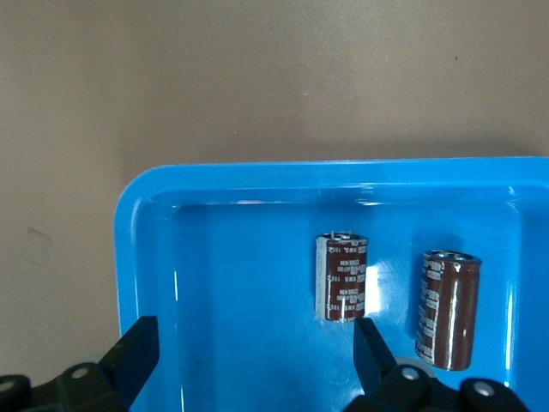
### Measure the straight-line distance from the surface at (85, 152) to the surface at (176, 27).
10.3 cm

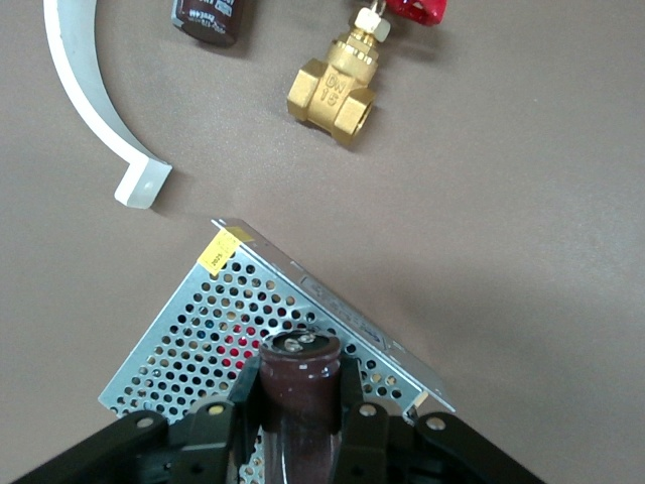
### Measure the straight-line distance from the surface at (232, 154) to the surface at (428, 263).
11.3 cm

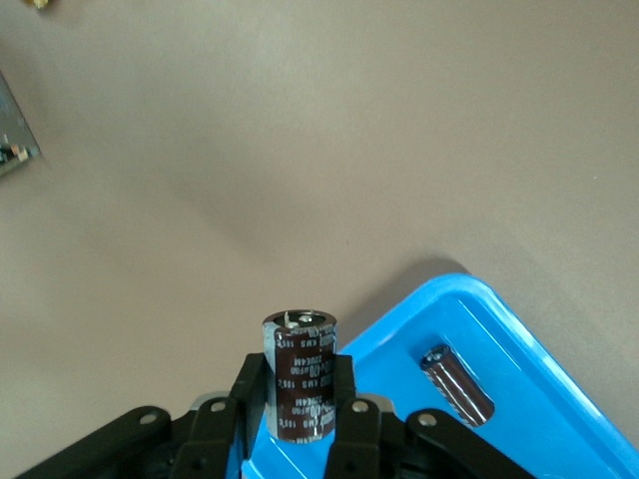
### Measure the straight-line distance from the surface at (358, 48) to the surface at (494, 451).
29.5 cm

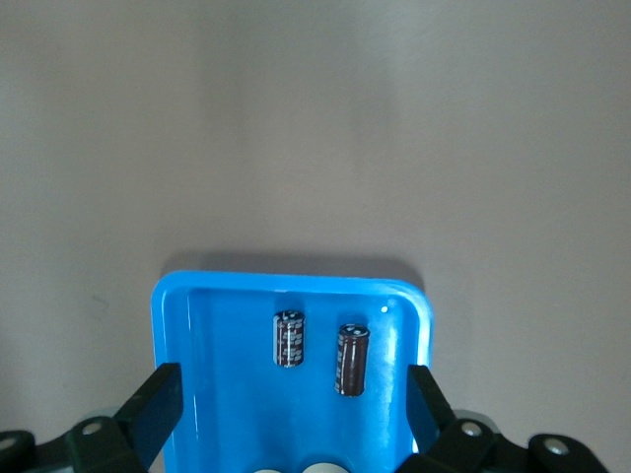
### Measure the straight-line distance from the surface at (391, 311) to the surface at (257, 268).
13.7 cm

